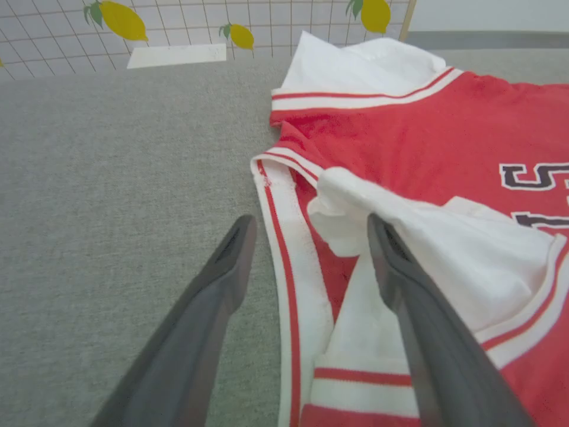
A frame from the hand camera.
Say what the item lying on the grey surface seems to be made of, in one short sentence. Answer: It seems to be made of fabric.
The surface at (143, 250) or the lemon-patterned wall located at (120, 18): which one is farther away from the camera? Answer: lemon-patterned wall located at (120, 18)
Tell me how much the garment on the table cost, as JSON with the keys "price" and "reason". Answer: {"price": null, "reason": "The photo shows no price, so the cost can't be told."}
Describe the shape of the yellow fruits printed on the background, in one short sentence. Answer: They are oval with slightly pointed ends.
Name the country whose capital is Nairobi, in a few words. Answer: Kenya
